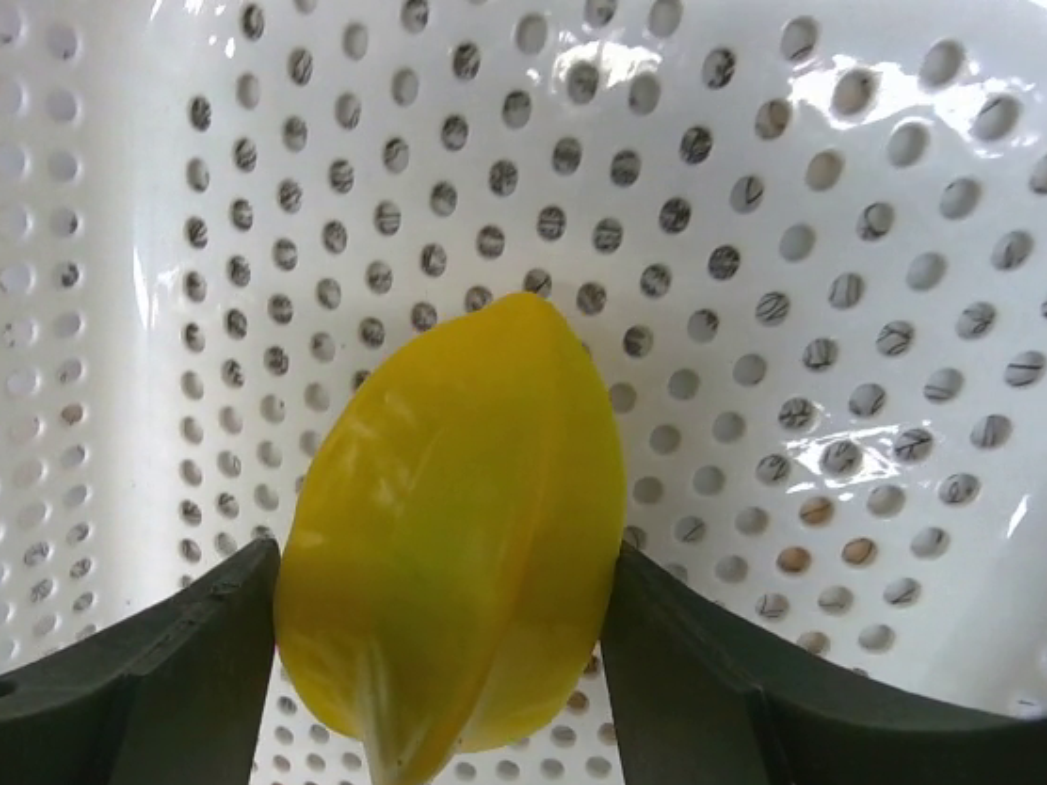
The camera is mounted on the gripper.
(1) What distance separates the yellow fruit at (452, 550) from the white basket at (147, 224)? Give it in m. Use a full sentence.
Solution: The real-world distance between the yellow fruit at (452, 550) and the white basket at (147, 224) is approximately 0.10 m.
(2) How wide is the yellow fruit from the gripper's point of view? Give it in m. Use a full sentence.
Solution: The width across the yellow fruit works out to 0.07 m.
(3) Hey, which is nearer the camera, the white basket or the yellow fruit? Use a full sentence.
Solution: Between the white basket and the yellow fruit, the lens is nearest to the yellow fruit.
